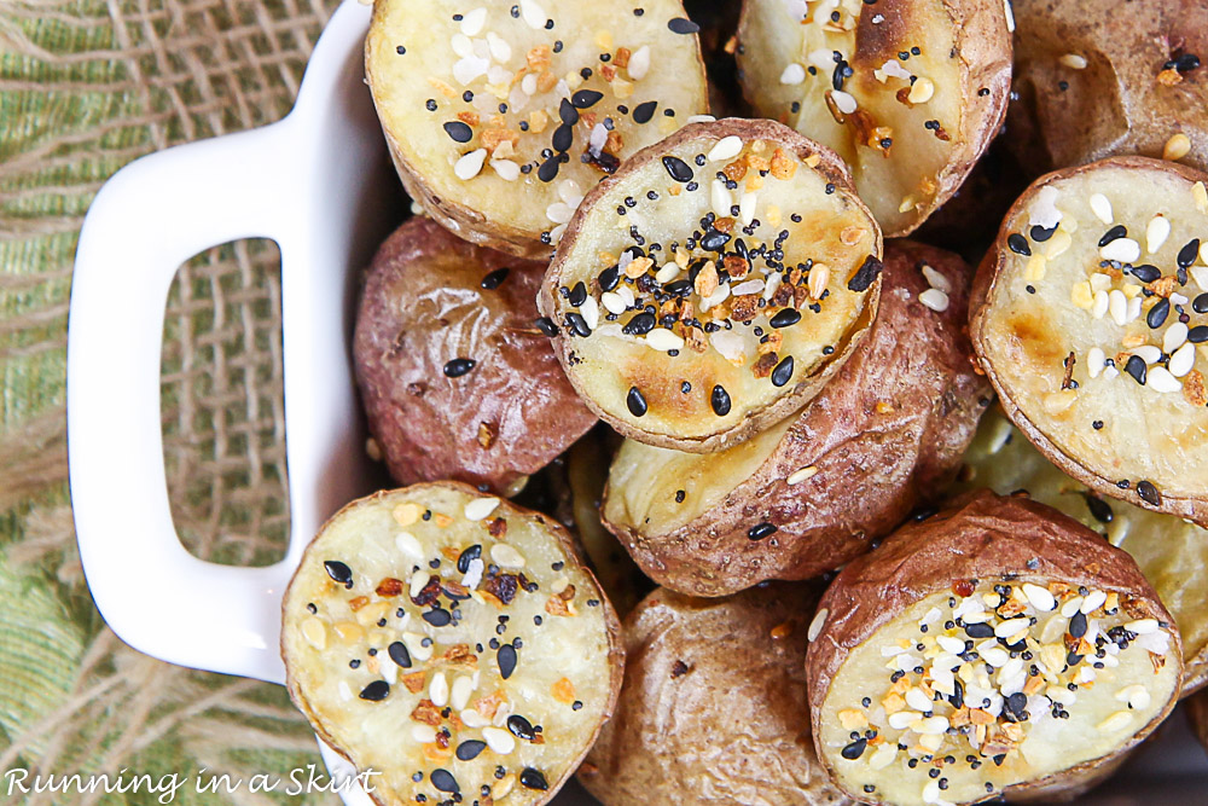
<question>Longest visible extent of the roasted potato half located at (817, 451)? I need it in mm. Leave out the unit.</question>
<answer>43</answer>
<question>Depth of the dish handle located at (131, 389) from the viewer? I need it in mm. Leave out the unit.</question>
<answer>176</answer>
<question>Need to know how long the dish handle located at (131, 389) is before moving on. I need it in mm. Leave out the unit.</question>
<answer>56</answer>
